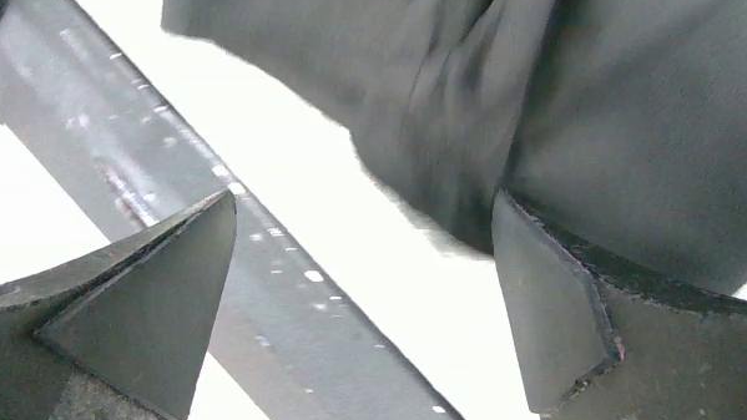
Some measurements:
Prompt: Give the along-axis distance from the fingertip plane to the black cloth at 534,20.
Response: 2.7 centimeters

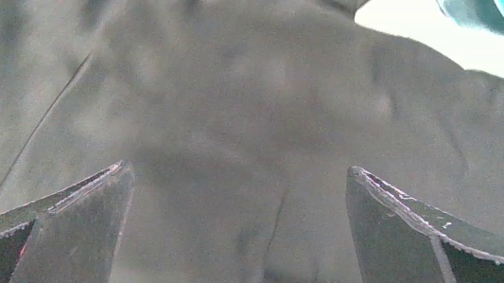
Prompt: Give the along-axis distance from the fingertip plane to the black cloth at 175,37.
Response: 9.4 centimeters

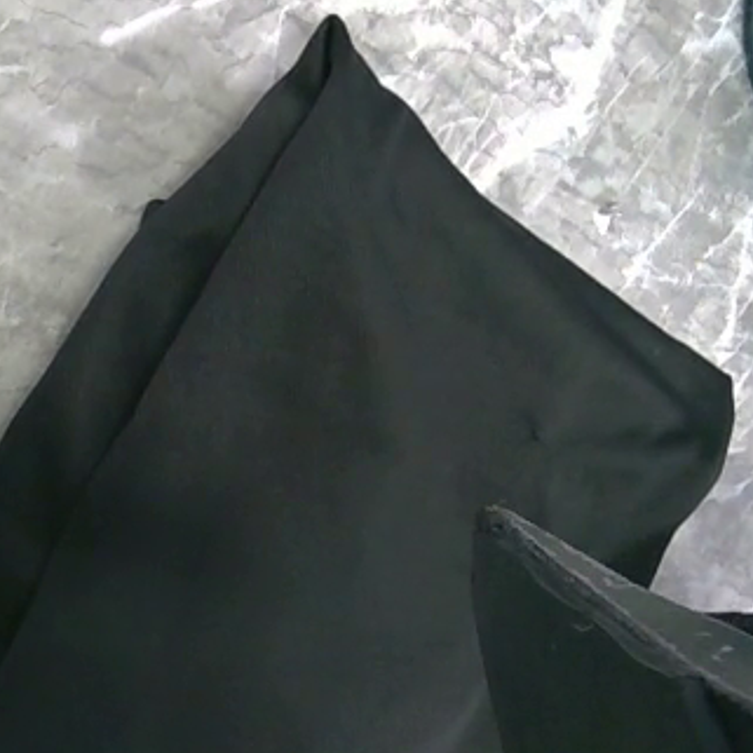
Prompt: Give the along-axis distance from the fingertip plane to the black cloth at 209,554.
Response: 5.8 centimeters

